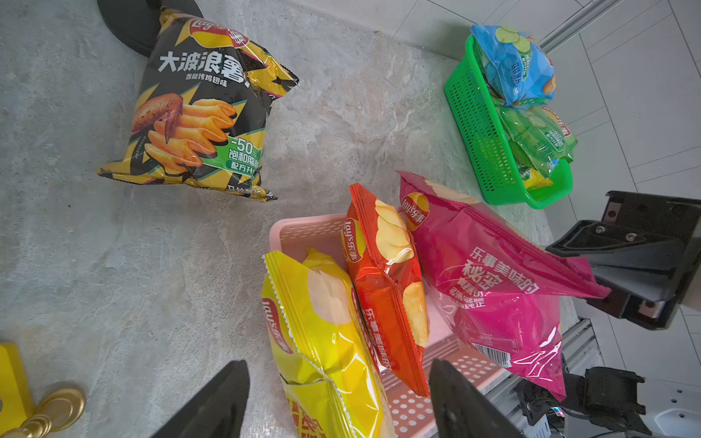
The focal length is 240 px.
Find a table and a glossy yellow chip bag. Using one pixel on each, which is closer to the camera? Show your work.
Table: at (114, 265), depth ≈ 25.1 cm
Glossy yellow chip bag: at (314, 342), depth ≈ 14.9 cm
Comparison: 14.9 < 25.1
Closer: glossy yellow chip bag
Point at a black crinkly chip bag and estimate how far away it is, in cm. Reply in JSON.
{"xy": [198, 114], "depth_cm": 24.0}
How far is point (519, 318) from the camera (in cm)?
21.7
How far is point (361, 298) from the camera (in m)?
0.23
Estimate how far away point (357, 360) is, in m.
0.16
